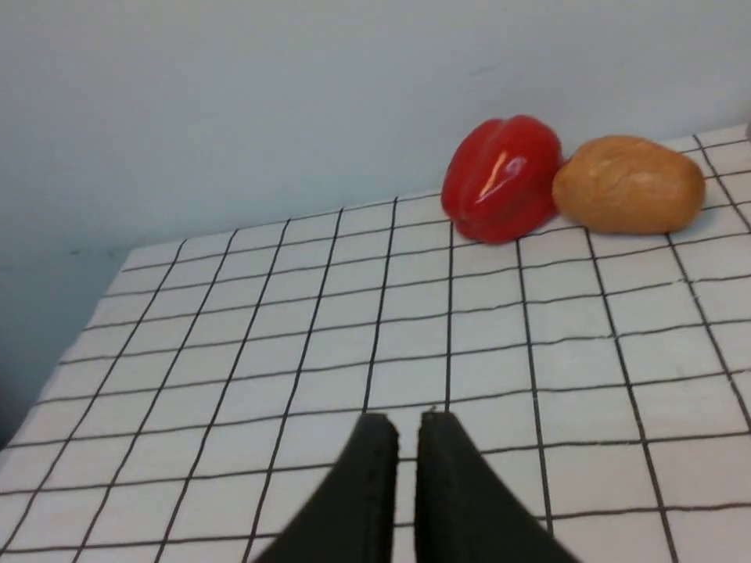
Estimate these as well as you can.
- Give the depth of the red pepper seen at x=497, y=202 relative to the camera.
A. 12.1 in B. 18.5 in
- B.
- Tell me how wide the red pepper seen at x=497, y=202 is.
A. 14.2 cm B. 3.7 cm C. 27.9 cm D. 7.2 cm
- D.
